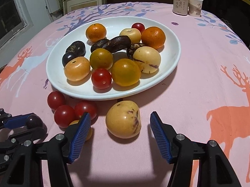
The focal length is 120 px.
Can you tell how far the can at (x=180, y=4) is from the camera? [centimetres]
34.8 centimetres.

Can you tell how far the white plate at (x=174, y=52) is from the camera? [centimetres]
17.5 centimetres.

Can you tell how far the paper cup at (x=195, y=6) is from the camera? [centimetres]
33.5 centimetres.

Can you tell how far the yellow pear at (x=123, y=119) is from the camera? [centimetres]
10.9 centimetres.

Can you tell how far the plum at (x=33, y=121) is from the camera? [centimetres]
12.1 centimetres.

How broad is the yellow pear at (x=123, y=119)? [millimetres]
36 millimetres.

